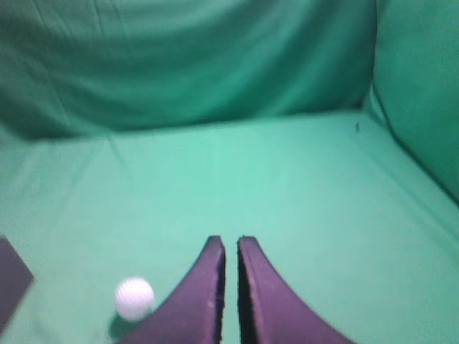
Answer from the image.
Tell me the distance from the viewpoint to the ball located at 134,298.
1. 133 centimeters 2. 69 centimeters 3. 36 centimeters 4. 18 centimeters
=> 3
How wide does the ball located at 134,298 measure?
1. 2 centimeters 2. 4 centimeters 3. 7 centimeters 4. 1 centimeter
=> 2
